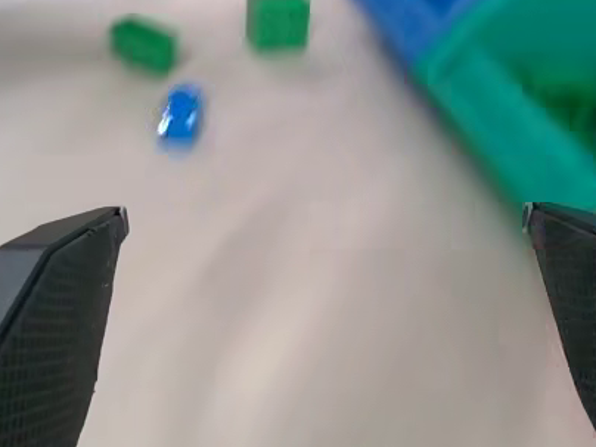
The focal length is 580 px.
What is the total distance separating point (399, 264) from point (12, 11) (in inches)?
10.96

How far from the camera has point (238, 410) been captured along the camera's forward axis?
17.2cm

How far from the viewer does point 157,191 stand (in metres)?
0.237

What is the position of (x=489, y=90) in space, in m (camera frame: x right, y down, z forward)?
(0.079, -0.055, 0.237)

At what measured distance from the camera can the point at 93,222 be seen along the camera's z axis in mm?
89

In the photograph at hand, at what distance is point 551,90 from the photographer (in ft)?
0.855

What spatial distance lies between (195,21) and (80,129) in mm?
124

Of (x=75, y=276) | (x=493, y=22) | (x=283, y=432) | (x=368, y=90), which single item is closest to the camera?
(x=75, y=276)

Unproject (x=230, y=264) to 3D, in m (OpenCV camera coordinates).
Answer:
(-0.024, 0.014, 0.212)

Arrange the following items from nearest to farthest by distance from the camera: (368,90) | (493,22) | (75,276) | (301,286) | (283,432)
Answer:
(75,276) → (283,432) → (301,286) → (493,22) → (368,90)

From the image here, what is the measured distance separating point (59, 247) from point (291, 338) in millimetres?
121

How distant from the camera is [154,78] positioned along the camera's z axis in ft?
0.980

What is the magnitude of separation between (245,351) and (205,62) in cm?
18.6

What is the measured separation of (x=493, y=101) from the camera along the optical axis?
23.4 centimetres

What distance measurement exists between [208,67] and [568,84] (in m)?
0.182

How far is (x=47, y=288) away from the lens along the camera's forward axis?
2.82 inches

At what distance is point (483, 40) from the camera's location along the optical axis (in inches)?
10.06

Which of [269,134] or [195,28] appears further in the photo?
[195,28]

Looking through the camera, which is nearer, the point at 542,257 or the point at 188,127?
the point at 542,257

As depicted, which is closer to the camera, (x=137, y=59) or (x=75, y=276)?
(x=75, y=276)

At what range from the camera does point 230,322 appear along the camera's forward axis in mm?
194

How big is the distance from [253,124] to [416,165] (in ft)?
0.260

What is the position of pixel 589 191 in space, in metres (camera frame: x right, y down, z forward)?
(0.097, -0.011, 0.194)
